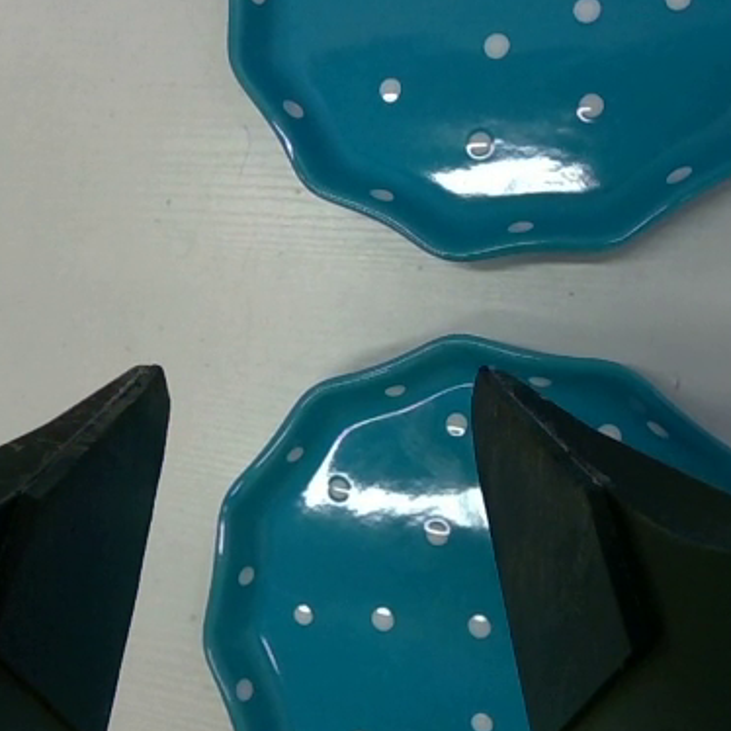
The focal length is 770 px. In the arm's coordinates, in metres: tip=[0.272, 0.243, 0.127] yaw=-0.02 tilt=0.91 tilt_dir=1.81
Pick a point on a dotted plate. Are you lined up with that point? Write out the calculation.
Dotted plate: pixel (520, 30)
Spot straight below the gripper: (422, 343)
Offset right in the picture ≈ 0.031 m
Offset up in the picture ≈ 0.102 m
Picture right, in the arm's axes = (cos(yaw), sin(yaw)) = (cos(-0.02), sin(-0.02)) = (1.000, -0.020)
Picture up, in the arm's axes = (-sin(yaw), cos(yaw)) = (0.020, 1.000)
Move = offset right · picture right + offset up · picture up = 0.031 · (1.000, -0.020) + 0.102 · (0.020, 1.000) = (0.033, 0.101) m
Goal = tip + move = (0.272, 0.243) + (0.033, 0.101) = (0.305, 0.344) m
Length of the move = √(0.033² + 0.101²) = 0.106 m
Lined up (within 0.02 m)? 0.106 ≥ 0.02, so no
